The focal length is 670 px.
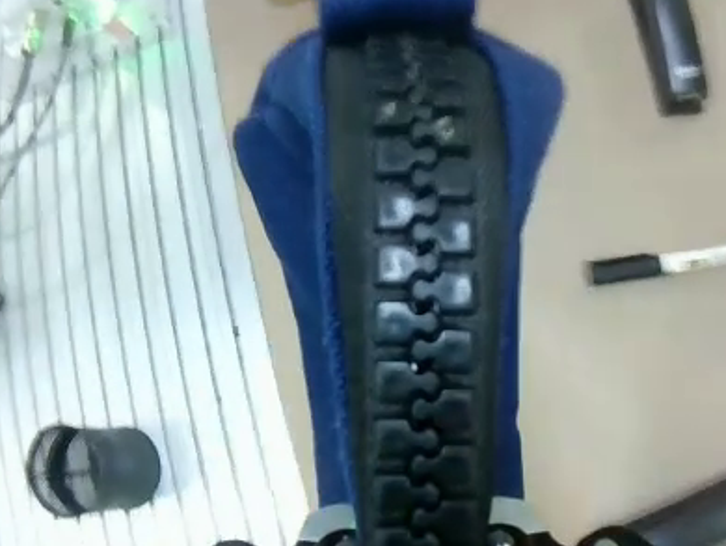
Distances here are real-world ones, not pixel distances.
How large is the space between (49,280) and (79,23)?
0.297 m

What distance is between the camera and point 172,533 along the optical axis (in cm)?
55.8

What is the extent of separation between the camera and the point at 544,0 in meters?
0.459

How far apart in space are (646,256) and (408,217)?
35.9 cm

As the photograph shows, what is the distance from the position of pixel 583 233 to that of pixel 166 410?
0.402 meters

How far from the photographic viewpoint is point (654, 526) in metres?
0.332

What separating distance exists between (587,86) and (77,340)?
52.4 centimetres

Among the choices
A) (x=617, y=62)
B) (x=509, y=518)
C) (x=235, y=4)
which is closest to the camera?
(x=509, y=518)

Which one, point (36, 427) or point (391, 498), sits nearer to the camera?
point (391, 498)

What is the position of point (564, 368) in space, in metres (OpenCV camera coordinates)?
(0.124, 0.058, 0.396)

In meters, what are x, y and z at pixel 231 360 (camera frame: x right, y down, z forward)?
(-0.119, 0.078, 0.592)

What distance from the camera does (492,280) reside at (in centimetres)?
8.0

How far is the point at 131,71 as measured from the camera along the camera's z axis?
69.9cm

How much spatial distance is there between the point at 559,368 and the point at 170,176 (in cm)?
43.7

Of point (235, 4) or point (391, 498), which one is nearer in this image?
point (391, 498)

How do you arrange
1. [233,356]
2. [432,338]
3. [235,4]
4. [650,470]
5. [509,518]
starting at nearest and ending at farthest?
[432,338] → [509,518] → [650,470] → [235,4] → [233,356]

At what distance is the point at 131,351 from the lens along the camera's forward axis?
0.617 metres

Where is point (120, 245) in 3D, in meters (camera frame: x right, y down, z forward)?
(-0.247, -0.029, 0.649)

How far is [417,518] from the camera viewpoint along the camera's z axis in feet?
0.275

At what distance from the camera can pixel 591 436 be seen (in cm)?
38.3

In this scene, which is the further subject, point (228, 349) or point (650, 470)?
point (228, 349)

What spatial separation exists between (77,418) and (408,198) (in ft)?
2.051

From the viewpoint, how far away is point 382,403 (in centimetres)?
8.3
